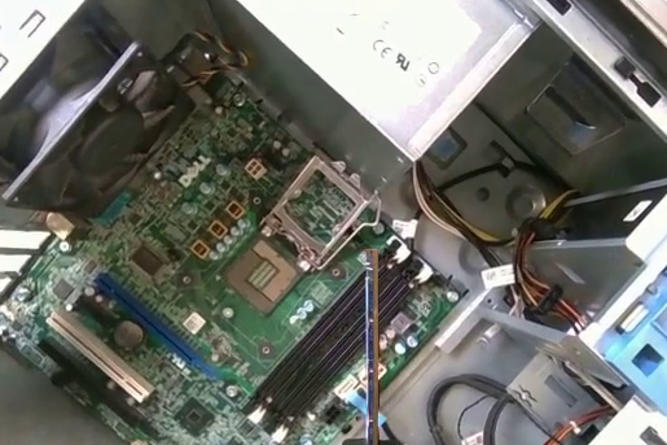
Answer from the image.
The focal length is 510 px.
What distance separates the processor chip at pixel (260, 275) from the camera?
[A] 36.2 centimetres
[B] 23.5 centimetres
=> A
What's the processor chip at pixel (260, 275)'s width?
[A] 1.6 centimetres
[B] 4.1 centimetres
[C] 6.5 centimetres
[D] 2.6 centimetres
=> B
